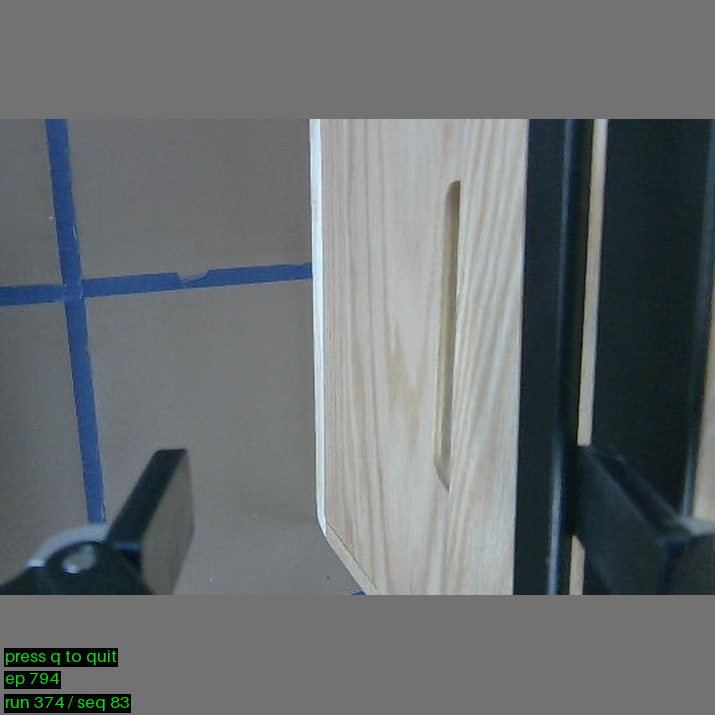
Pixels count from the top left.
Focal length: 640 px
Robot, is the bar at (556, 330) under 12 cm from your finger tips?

yep

